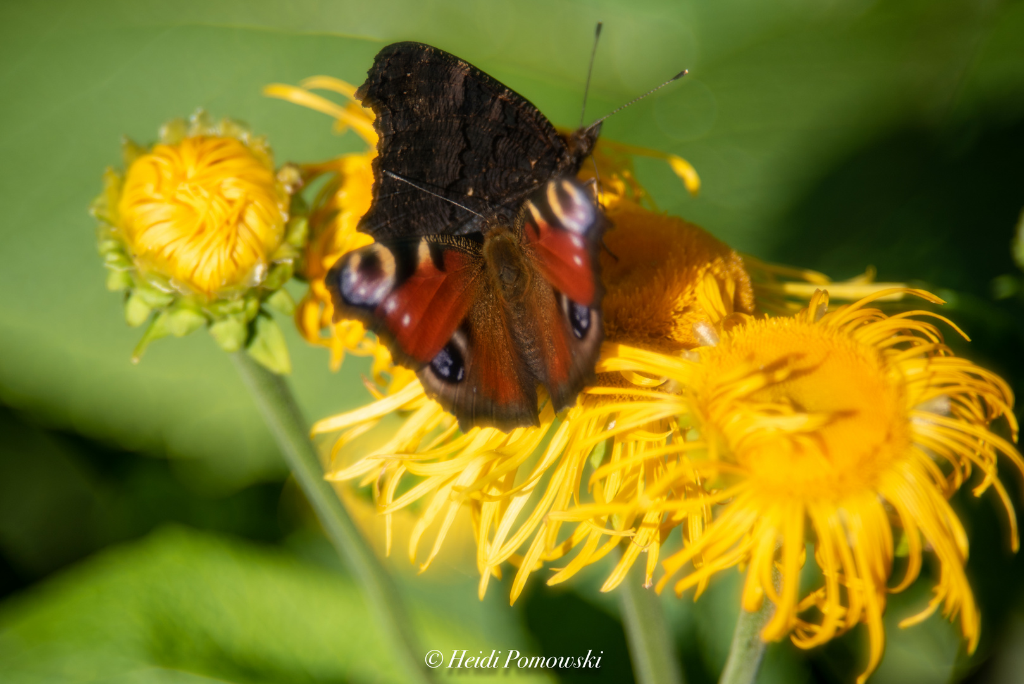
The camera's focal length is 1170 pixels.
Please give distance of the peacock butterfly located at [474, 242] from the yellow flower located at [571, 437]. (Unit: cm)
It comes to 2.5 centimeters.

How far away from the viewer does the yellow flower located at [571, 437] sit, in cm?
I'd say 12.3 centimeters.

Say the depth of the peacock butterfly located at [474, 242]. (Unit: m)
The camera is 0.131 meters from the peacock butterfly located at [474, 242].

